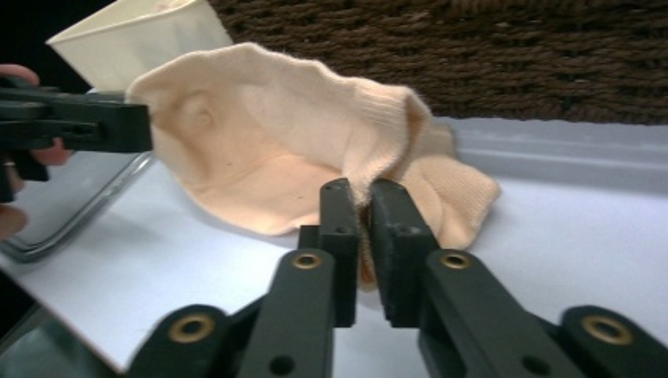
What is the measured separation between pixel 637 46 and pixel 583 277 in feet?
0.29

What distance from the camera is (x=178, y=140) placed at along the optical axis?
7.02 inches

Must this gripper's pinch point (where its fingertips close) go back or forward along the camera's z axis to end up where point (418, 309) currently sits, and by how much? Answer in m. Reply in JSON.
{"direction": "back", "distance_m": 0.036}

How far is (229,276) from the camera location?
163 millimetres

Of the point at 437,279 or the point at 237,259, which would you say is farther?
the point at 237,259

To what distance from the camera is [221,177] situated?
187 millimetres

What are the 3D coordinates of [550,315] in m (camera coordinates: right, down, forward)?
(0.069, 0.040, 0.107)

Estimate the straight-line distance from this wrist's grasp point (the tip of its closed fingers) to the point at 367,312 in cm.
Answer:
4.1

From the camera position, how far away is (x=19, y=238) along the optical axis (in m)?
0.25

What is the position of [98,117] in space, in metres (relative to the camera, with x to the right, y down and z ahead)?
(-0.106, -0.033, 0.154)

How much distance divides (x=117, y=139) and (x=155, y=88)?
2.9 cm

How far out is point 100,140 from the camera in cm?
15.6

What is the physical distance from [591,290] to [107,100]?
8.31 inches

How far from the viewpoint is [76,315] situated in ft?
0.59

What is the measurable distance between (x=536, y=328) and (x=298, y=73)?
9.8 centimetres

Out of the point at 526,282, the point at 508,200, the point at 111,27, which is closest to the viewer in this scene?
the point at 526,282

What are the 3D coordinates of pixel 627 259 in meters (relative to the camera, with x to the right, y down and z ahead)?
(0.097, 0.023, 0.111)

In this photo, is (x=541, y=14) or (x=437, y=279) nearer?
(x=437, y=279)

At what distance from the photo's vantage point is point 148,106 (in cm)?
16.4

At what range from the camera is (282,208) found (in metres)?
0.17

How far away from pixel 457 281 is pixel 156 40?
34.5 cm

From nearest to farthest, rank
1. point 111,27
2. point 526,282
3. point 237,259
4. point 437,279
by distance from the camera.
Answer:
point 437,279, point 526,282, point 237,259, point 111,27

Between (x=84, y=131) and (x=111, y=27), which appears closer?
(x=84, y=131)

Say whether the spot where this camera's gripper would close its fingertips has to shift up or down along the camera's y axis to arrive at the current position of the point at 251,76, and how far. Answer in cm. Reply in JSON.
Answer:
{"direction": "up", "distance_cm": 5.5}

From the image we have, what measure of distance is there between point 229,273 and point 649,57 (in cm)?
19.3

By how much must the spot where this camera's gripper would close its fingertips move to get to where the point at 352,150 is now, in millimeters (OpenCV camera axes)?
(-2, -22, 8)

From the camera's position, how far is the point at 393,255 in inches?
2.93
